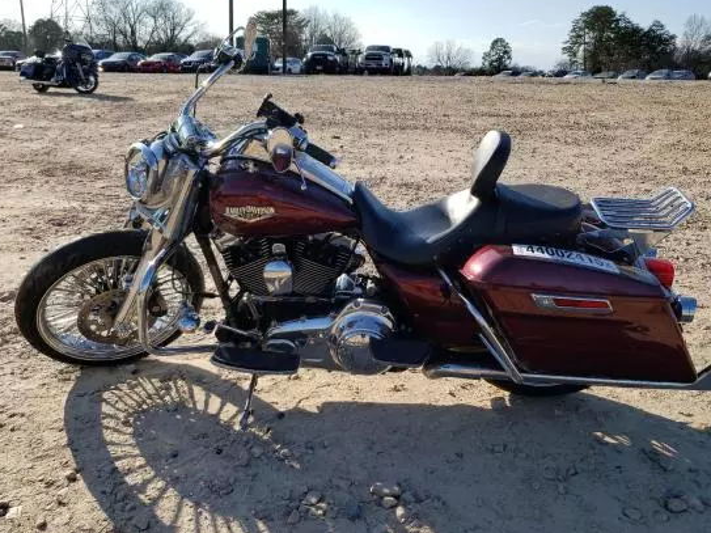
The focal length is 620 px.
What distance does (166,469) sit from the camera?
2.69m

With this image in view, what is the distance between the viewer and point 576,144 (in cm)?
965

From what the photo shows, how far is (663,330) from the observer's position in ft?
8.39

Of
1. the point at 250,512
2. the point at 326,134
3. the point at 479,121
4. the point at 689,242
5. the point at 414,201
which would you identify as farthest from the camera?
the point at 479,121

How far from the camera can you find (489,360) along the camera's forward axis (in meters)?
2.82

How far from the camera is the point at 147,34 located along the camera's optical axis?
77087 millimetres

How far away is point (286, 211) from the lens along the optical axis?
266 cm

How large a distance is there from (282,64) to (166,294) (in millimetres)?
37467

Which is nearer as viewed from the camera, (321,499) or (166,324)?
(321,499)

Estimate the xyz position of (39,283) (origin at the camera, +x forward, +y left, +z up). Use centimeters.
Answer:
(296, 150, -8)

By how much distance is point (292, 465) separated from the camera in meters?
2.74

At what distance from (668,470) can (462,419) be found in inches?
36.4

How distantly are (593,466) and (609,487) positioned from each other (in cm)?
13

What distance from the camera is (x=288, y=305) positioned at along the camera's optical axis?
2.89 m

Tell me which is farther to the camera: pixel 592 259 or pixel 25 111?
pixel 25 111

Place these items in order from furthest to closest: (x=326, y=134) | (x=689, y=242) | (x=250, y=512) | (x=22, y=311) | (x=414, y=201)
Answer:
(x=326, y=134)
(x=414, y=201)
(x=689, y=242)
(x=22, y=311)
(x=250, y=512)

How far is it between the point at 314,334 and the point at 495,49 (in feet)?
257

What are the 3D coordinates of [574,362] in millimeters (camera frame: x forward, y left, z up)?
(2658, -932, -407)

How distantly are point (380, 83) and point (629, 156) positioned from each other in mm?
14580

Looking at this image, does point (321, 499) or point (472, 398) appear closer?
point (321, 499)

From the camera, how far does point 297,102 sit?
1504 cm

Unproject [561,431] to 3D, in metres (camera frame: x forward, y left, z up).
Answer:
(3.02, -0.99, -0.80)

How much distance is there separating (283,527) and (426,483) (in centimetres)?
63
